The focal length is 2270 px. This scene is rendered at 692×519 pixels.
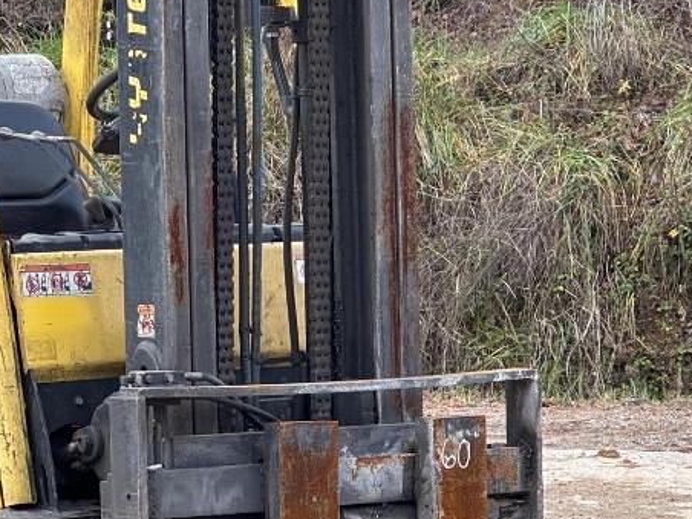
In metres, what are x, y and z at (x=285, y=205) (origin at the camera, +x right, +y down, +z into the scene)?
(-0.15, -0.13, 5.67)

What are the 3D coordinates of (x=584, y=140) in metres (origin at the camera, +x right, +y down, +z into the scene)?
(1.55, -0.78, 14.91)

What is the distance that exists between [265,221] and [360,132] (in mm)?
1117

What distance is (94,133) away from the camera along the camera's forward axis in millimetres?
7210

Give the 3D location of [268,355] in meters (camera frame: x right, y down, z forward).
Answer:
(-0.20, 0.25, 5.77)

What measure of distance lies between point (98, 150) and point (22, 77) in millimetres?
588

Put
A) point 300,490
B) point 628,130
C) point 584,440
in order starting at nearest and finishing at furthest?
point 300,490, point 584,440, point 628,130

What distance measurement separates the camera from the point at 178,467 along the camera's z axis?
5.27 metres

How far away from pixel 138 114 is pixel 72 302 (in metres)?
0.55

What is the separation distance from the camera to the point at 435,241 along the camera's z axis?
1454 centimetres

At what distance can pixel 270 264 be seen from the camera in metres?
5.82

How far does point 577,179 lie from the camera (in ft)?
47.1

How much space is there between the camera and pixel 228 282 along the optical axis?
5528 millimetres

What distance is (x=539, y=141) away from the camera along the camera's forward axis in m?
14.7

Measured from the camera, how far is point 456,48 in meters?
16.5

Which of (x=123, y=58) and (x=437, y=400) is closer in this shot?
(x=123, y=58)

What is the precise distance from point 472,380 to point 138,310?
0.83 meters

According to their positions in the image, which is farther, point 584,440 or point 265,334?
point 584,440

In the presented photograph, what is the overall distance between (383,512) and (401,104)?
103cm

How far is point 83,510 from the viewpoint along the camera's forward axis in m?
5.60

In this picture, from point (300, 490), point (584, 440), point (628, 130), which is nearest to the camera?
point (300, 490)

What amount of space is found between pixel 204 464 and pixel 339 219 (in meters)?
0.77

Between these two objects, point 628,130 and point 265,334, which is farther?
point 628,130
